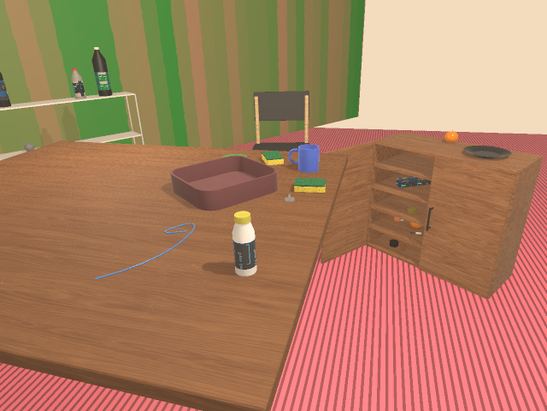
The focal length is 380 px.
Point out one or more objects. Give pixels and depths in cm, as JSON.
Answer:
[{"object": "sponge", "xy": [309, 185], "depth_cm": 108.9}, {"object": "bin", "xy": [223, 177], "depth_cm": 123.1}, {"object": "bottle", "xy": [244, 245], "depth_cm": 69.5}]

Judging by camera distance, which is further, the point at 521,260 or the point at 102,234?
the point at 521,260

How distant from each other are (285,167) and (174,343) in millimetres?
845

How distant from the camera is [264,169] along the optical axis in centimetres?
117.4

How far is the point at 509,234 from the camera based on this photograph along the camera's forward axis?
1.81 m

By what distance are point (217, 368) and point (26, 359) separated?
0.939ft

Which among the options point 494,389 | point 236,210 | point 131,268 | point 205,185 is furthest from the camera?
point 494,389

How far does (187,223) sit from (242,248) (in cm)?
28.0

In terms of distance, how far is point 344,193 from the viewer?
2.14m

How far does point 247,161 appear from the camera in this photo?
1240mm

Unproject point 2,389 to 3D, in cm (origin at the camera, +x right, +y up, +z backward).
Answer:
(-105.7, -71.6, -148.4)

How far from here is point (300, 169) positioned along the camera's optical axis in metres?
1.27

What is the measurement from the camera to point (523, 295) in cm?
191.2

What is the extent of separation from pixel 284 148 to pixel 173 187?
180.8 centimetres

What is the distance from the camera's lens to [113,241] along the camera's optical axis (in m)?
0.86

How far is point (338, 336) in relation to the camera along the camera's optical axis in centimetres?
168.9

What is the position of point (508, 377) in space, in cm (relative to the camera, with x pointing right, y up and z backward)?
(90.9, -66.2, -146.7)

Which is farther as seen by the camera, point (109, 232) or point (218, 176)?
point (218, 176)
